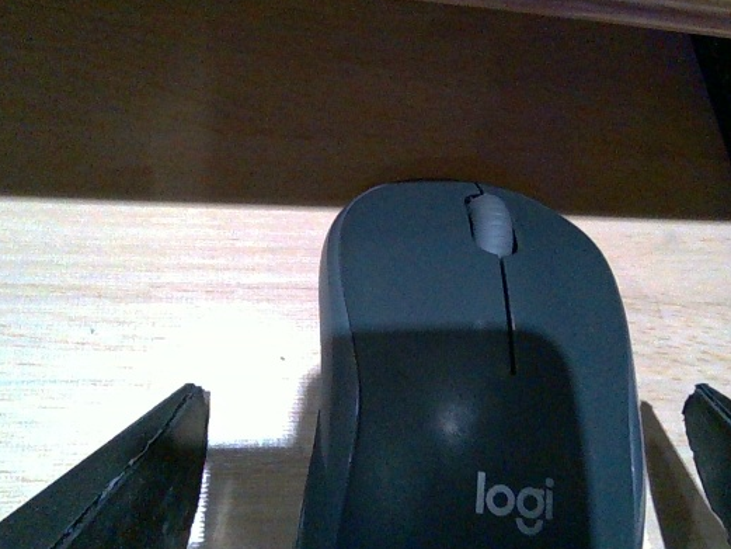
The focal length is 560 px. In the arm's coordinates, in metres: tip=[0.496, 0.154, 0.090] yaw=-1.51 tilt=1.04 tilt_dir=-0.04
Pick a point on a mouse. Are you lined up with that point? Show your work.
Mouse: at (476, 469)
Spot straight below the gripper: (438, 408)
Error right in the image ≈ 0.001 m
Error up in the image ≈ -0.013 m
Image right, in the arm's axes = (cos(yaw), sin(yaw)) = (cos(-1.51), sin(-1.51)) = (0.061, -0.998)
Image up, in the arm's axes = (-sin(yaw), cos(yaw)) = (0.998, 0.061)
Move = error right × image right + error up × image up = 0.001 × (0.061, -0.998) + (-0.013) × (0.998, 0.061) = (-0.013, -0.002) m
Target = tip + move = (0.496, 0.154) + (-0.013, -0.002) = (0.483, 0.152) m
Length of the move = √((-0.013)² + (-0.002)²) = 0.013 m
Lined up (within 0.02 m)? 0.013 < 0.02, so yes
